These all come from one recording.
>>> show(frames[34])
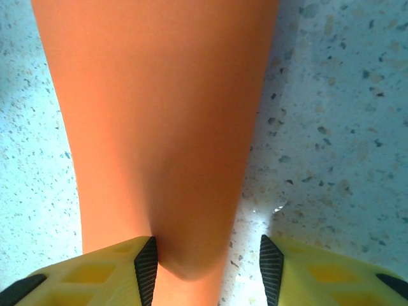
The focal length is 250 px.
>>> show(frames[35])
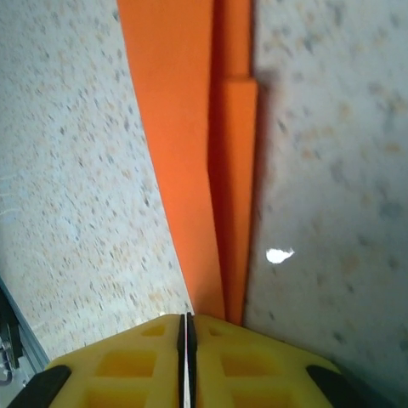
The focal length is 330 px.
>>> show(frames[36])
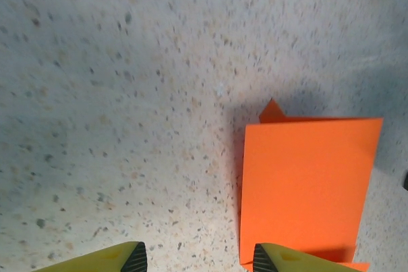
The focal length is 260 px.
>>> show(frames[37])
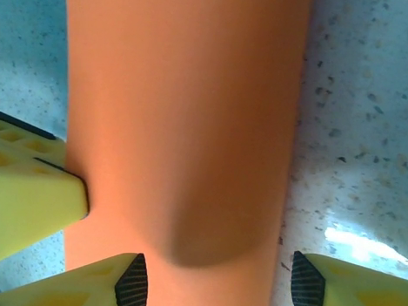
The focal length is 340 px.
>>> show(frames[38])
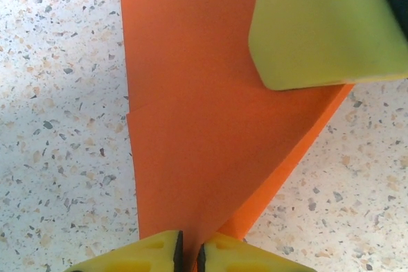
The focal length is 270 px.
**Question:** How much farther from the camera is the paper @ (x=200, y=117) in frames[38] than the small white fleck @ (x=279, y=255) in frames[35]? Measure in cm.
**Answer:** 3.2 cm

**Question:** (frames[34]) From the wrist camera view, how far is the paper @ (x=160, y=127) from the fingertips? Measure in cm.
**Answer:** 4.8 cm

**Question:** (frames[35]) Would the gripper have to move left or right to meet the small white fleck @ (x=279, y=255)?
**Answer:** right

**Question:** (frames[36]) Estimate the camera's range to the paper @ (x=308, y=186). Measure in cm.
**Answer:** 17.0 cm

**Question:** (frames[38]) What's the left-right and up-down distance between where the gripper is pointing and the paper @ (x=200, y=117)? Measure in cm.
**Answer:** right by 0.4 cm / up by 3.5 cm

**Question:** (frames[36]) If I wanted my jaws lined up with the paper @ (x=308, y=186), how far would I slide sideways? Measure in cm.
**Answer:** right by 7.0 cm

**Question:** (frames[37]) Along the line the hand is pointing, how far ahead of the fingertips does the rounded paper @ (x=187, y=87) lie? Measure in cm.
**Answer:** 2.5 cm

